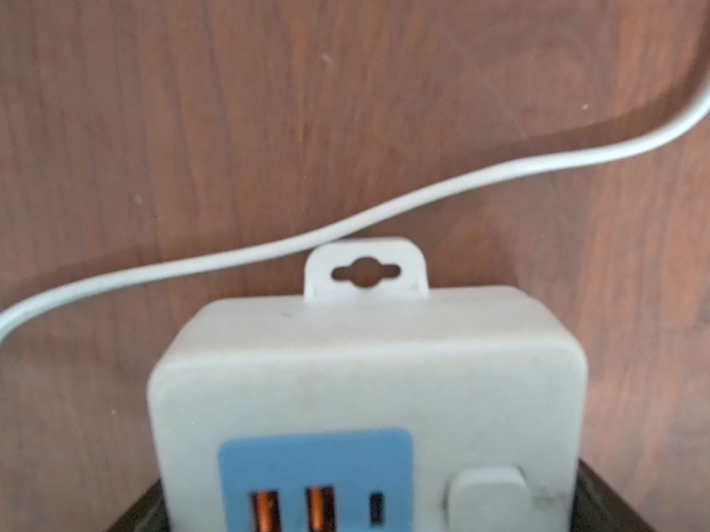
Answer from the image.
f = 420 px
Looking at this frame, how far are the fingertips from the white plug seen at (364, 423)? 4 cm
